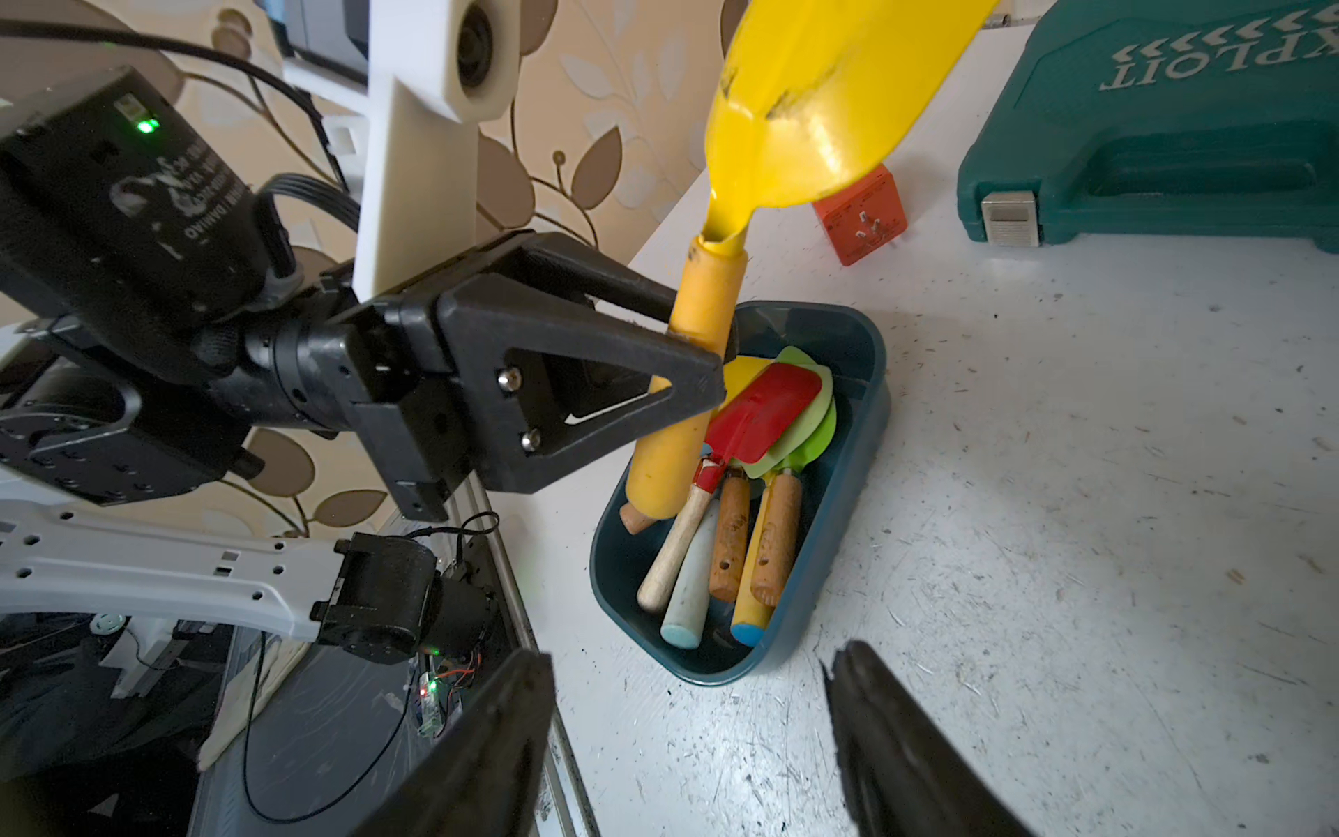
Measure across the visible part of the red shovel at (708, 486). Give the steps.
True size ≈ 17.2 cm
Edge pixels: (652, 565), (794, 366)
Apparent size = √((794 - 652)² + (565 - 366)²) = 244 px
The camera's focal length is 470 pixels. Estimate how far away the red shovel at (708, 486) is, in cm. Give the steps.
Distance from the camera = focal length × true size / apparent size = 470 × 17.2 / 244 = 33.1 cm
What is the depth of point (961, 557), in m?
0.269
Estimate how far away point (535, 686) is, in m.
0.094
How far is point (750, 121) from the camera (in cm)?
11.0
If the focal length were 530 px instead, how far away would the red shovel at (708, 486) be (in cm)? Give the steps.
Distance from the camera = focal length × true size / apparent size = 530 × 17.2 / 244 = 37.4 cm
